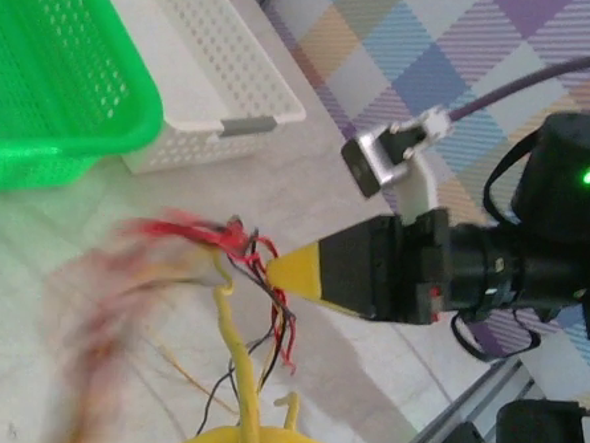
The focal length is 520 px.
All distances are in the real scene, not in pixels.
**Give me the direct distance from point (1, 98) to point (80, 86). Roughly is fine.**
67 millimetres

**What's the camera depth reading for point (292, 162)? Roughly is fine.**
680 millimetres

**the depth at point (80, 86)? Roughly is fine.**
451 millimetres

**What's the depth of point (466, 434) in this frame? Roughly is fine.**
581 millimetres

